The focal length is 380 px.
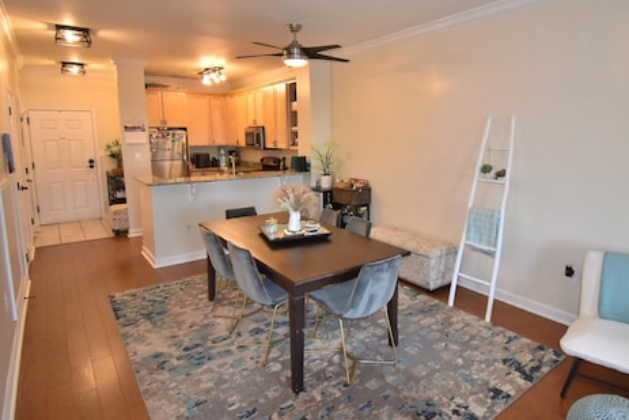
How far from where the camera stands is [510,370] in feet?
8.11

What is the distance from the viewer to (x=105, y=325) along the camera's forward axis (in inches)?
134

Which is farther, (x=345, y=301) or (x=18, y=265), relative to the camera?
(x=18, y=265)

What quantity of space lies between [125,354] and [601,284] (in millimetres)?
3311

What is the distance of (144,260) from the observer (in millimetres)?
5043

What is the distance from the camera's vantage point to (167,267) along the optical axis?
4770 millimetres

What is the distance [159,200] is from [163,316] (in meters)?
1.64

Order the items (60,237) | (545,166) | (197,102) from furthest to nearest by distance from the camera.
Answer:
1. (197,102)
2. (60,237)
3. (545,166)

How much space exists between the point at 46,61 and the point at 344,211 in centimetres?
502

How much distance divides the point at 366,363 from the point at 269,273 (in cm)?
91

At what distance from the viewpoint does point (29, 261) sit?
5.04 m

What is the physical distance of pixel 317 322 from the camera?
10.4ft

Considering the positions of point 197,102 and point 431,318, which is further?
point 197,102

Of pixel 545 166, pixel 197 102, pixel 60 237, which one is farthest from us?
pixel 197 102

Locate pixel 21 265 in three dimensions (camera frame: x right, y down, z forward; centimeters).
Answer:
(-272, 51, 401)

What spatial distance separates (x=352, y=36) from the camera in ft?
13.7

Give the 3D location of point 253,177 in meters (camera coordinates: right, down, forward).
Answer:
(-0.77, -0.44, 5.10)

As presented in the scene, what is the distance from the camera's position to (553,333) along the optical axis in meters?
2.87

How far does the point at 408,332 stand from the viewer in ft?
9.93

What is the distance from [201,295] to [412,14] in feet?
10.9

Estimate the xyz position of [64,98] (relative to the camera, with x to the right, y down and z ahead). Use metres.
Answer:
(-4.17, -1.91, 6.94)

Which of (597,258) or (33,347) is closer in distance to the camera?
(597,258)

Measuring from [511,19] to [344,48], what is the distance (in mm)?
2265
